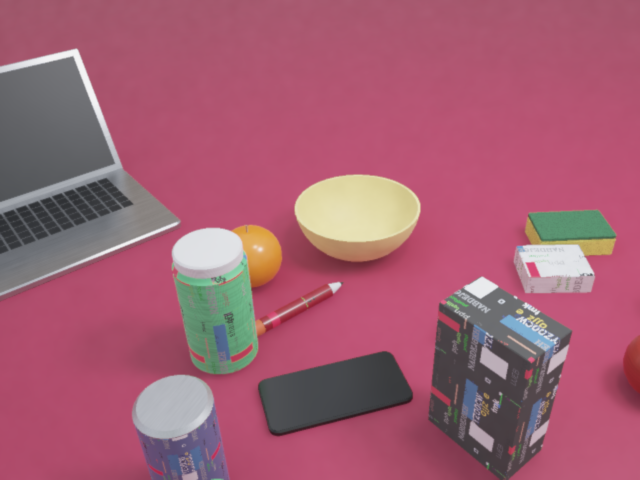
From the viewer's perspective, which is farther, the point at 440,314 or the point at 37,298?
the point at 37,298

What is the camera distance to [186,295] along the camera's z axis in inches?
25.16

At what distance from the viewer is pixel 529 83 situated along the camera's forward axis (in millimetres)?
1365

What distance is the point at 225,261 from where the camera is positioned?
24.51 inches

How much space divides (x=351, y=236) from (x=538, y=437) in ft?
1.33

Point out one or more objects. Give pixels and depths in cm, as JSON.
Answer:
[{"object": "box", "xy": [495, 375], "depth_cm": 52.9}]

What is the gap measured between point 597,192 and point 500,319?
21.96 inches

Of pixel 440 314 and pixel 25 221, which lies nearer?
pixel 440 314

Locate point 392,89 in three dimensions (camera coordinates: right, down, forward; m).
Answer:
(0.157, -0.326, 1.366)

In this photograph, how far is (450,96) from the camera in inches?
52.07

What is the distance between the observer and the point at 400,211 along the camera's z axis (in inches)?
35.59

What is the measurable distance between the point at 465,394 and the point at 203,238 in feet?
0.99

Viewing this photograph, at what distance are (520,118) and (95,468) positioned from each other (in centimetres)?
97.5

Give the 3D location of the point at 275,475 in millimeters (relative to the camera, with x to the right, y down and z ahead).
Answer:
(-42, 222, 596)

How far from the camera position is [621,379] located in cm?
67.6

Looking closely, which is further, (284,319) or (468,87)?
(468,87)

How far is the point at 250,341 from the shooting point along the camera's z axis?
0.70 metres

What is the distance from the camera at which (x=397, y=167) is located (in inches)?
42.48
